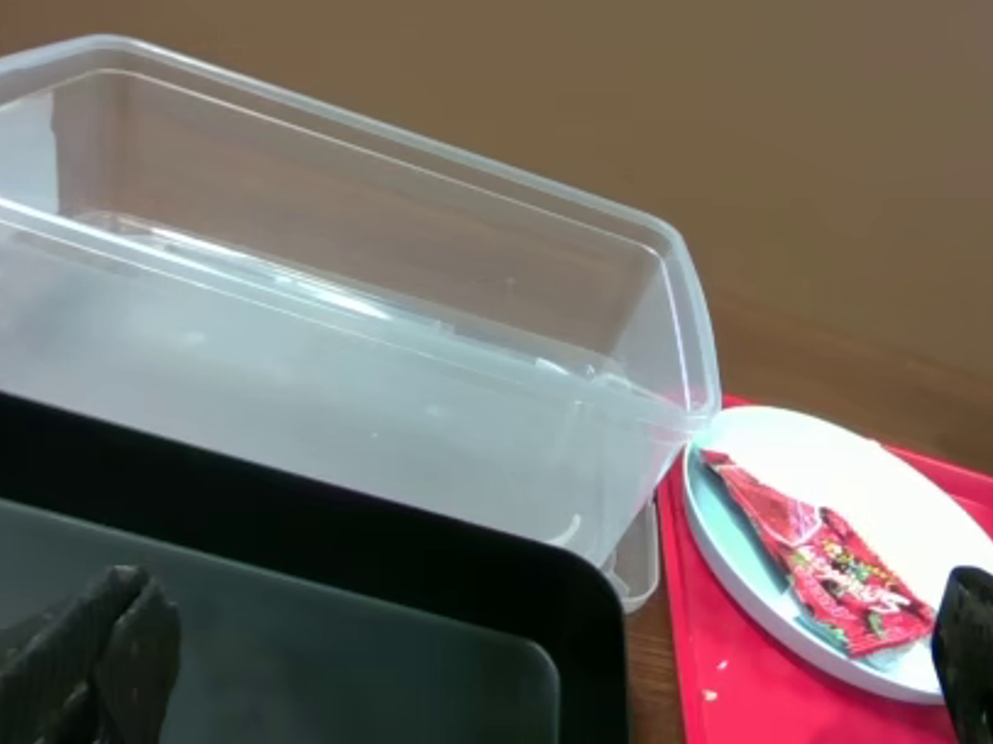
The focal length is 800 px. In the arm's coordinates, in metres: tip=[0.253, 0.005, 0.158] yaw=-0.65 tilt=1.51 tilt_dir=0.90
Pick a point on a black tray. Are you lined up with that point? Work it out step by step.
Black tray: pixel (404, 639)
Where the gripper would land if it went straight down: below the picture
Offset right in the picture ≈ 0.003 m
Offset up in the picture ≈ 0.123 m
Picture right, in the arm's axes = (cos(yaw), sin(yaw)) = (cos(-0.65), sin(-0.65)) = (0.796, -0.605)
Picture up, in the arm's axes = (-sin(yaw), cos(yaw)) = (0.605, 0.796)
Move = offset right × picture right + offset up × picture up = 0.003 × (0.796, -0.605) + 0.123 × (0.605, 0.796) = (0.077, 0.096) m
New position = tip + move = (0.253, 0.005) + (0.077, 0.096) = (0.330, 0.101) m
Distance to move = √(0.077² + 0.096²) = 0.123 m
Lined up (within 0.02 m)? 0.123 ≥ 0.02, so no
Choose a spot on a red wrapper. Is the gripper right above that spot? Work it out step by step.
Red wrapper: pixel (874, 617)
Where the gripper would land if it went straight down: below the picture
Offset right in the picture ≈ 0.190 m
Offset up in the picture ≈ 0.160 m
Picture right, in the arm's axes = (cos(yaw), sin(yaw)) = (cos(-0.65), sin(-0.65)) = (0.796, -0.605)
Picture up, in the arm's axes = (-sin(yaw), cos(yaw)) = (0.605, 0.796)
Move = offset right × picture right + offset up × picture up = 0.190 × (0.796, -0.605) + 0.160 × (0.605, 0.796) = (0.248, 0.012) m
New position = tip + move = (0.253, 0.005) + (0.248, 0.012) = (0.501, 0.017) m
Distance to move = √(0.248² + 0.012²) = 0.248 m
Lined up (within 0.02 m)? 0.248 ≥ 0.02, so no
